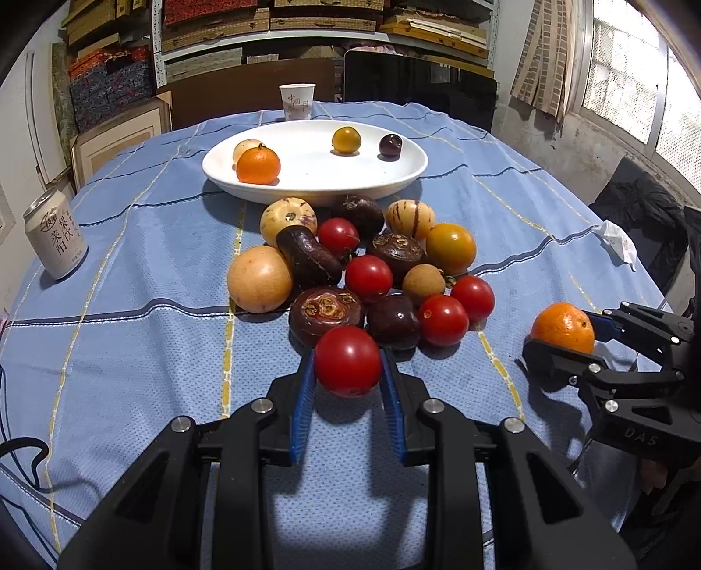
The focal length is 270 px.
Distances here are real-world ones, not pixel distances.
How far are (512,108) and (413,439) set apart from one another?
1916 mm

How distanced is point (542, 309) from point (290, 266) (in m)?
0.19

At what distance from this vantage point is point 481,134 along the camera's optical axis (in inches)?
18.87

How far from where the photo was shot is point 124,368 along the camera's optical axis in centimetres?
12.4

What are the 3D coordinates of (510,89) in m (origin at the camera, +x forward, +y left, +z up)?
(1.103, -1.025, 1.250)

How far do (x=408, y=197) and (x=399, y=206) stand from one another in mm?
89

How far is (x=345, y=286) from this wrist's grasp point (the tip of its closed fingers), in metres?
0.05

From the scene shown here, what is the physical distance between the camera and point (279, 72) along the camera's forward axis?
3.115 ft

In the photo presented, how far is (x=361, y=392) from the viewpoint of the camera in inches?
4.10

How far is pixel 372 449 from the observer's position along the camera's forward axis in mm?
112

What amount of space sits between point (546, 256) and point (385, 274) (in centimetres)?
18.5

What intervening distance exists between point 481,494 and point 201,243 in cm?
26.0

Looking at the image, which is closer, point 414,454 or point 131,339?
point 414,454

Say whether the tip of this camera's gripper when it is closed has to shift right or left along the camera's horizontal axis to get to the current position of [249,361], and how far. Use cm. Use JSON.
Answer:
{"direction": "left", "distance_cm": 5.4}

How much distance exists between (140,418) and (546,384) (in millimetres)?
244

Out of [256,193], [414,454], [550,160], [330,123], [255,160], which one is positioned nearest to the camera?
[414,454]

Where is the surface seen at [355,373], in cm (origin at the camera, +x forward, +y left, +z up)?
(10.1, -0.3, -3.2)

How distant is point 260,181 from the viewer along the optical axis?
23.7 cm

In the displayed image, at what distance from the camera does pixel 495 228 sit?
0.24m

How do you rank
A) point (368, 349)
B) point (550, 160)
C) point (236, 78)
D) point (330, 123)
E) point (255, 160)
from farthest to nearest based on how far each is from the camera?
1. point (550, 160)
2. point (236, 78)
3. point (330, 123)
4. point (255, 160)
5. point (368, 349)

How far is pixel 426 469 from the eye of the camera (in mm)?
104

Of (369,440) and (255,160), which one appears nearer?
(369,440)

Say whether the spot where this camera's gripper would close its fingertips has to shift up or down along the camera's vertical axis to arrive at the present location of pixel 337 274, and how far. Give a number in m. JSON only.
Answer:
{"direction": "up", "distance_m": 0.044}

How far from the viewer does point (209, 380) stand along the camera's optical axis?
0.421 feet

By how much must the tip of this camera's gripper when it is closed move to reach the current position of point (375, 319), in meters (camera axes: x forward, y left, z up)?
(0.010, -0.015, 0.019)

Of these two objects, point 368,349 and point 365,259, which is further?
point 365,259

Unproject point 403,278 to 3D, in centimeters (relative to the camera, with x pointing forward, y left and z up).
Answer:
(17.2, -3.7, 0.7)
